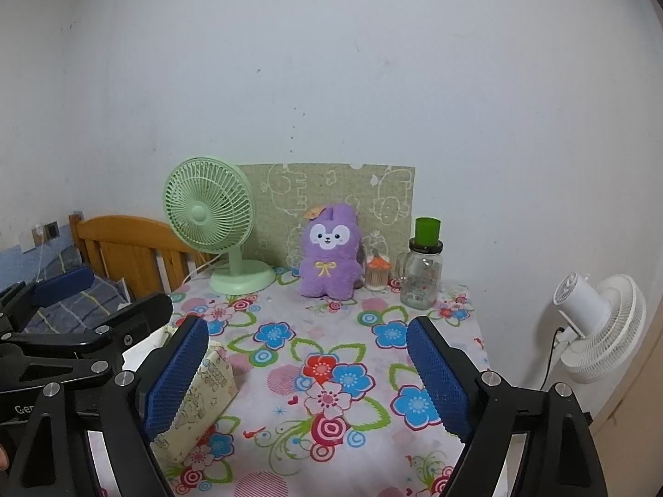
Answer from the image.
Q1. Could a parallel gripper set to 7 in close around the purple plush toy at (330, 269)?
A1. Yep

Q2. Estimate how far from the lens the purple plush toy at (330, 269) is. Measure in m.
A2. 0.608 m

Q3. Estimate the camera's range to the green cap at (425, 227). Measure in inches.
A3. 20.4 in

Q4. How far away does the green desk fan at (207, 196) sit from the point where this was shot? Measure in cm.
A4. 53.8 cm

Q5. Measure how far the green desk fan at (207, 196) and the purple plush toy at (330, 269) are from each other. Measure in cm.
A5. 29.8 cm

